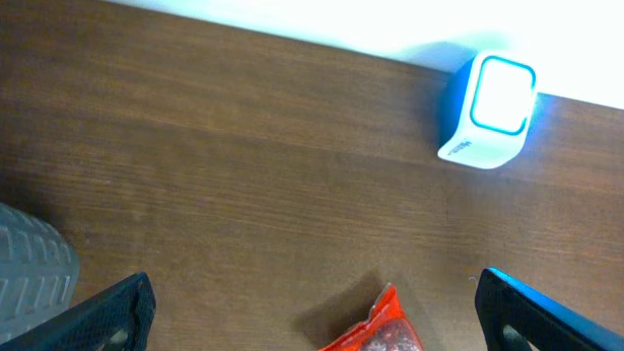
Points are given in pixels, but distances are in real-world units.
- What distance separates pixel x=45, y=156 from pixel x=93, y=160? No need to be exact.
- 48 millimeters.
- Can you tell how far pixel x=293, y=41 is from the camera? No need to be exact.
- 444 millimeters.
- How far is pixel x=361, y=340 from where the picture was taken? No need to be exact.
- 327 millimeters.
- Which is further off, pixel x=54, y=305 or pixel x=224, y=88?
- Pixel x=224, y=88.
